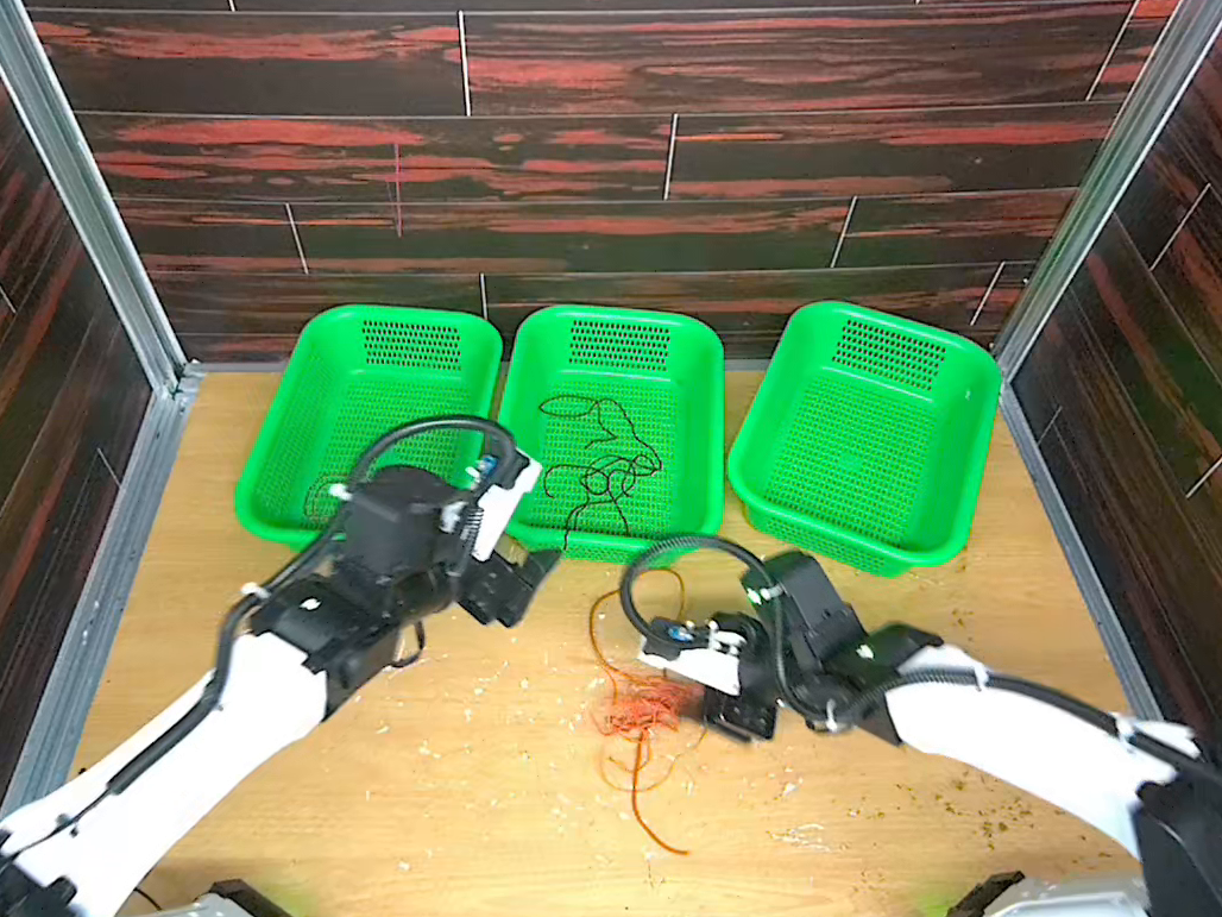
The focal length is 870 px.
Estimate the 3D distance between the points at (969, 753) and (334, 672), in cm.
41.6
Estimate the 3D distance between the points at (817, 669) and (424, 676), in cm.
44.0
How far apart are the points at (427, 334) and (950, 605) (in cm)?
72.2
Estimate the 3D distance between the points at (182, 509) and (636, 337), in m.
0.62
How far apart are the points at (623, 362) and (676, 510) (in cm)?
24.1
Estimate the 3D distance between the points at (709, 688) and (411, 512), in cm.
34.7
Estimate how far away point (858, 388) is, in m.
1.19
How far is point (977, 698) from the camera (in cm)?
56.1
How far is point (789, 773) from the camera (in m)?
0.87
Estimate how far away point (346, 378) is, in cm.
119.8
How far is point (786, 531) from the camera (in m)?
1.00
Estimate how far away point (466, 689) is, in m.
0.93
